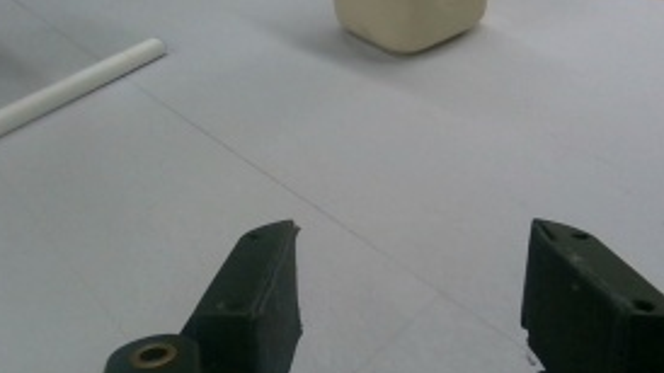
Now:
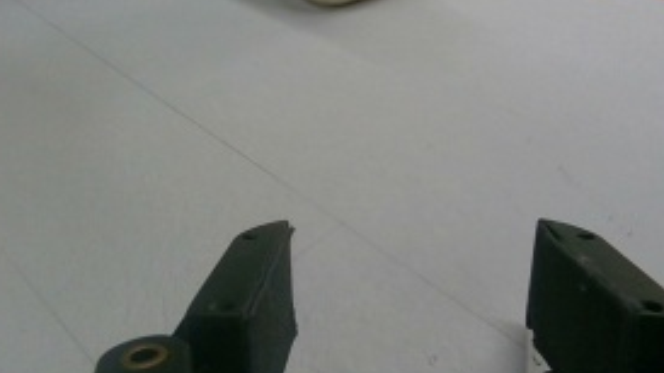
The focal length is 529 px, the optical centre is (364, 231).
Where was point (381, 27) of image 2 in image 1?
[459, 73]
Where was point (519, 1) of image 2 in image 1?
[600, 35]
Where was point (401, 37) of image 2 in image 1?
[480, 83]
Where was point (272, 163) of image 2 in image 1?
[363, 227]
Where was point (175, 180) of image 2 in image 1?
hidden
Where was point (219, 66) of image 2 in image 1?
[302, 124]
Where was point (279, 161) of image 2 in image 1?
[370, 224]
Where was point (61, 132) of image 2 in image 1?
[160, 200]
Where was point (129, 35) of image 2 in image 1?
[214, 96]
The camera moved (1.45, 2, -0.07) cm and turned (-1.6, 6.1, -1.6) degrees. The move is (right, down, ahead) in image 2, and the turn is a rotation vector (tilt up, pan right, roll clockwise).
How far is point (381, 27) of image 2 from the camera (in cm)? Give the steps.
In image 1: (459, 73)
Lens distortion: small
With the camera's turn undone = (459, 73) rotated by (1.6, -6.1, 1.6) degrees = (407, 61)
Disparity in y = 61 − 27 = 34 px
Pixels from centre = 61 − 231 = -170 px
Depth = (focal length × move down − pixels from centre × move ahead) ÷ disparity = (529 × 2 − (-170) × (-0.07)) ÷ 34 = (1058 − 11.9) ÷ 34 = 1046.1 ÷ 34 = 30.8 cm
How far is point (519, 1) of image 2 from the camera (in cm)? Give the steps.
In image 1: (600, 35)
Lens distortion: small
With the camera's turn undone = (600, 35) rotated by (1.6, -6.1, 1.6) degrees = (543, 32)
Disparity in y = 32 − 1 = 31 px
Pixels from centre = 32 − 231 = -199 px
Depth = (focal length × move down − pixels from centre × move ahead) ÷ disparity = (529 × 2 − (-199) × (-0.07)) ÷ 31 = (1058 − 13.93) ÷ 31 = 1044.07 ÷ 31 = 33.7 cm
